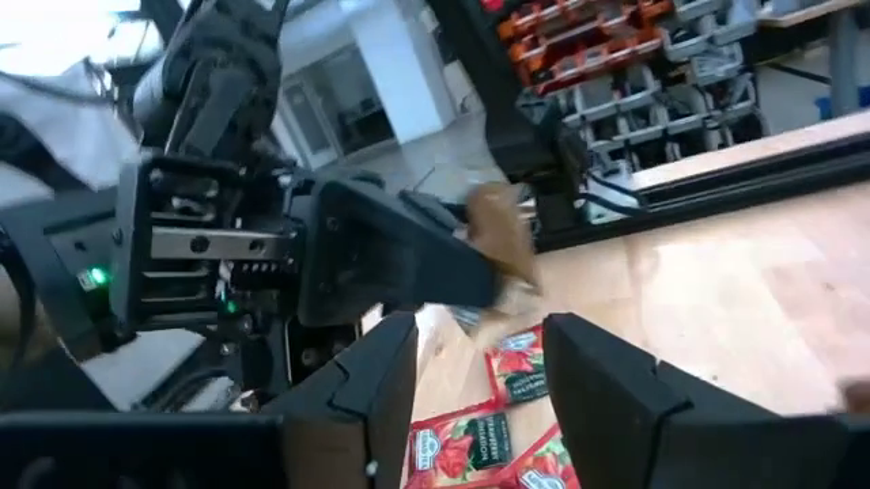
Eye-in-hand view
- how far is the hand from the red strawberry sachet at pixel (514, 359) at the finger tips
Answer in cm. Just the number.
= 26.0
